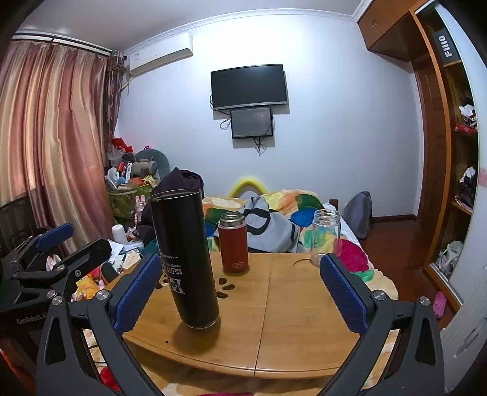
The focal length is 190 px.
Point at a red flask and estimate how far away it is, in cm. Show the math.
Pixel: (233, 242)
Edges: (218, 244), (247, 242)
Apparent span = √((247 − 218)² + (244 − 242)²) = 29 px
Physical span ≈ 6.2 cm
Depth = focal length × physical span / apparent span = 190 × 6.2 / 29 = 40.6 cm
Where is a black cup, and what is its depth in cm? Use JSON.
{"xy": [186, 259], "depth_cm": 20.0}
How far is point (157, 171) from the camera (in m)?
1.890
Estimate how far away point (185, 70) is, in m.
1.654
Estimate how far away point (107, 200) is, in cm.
169.9
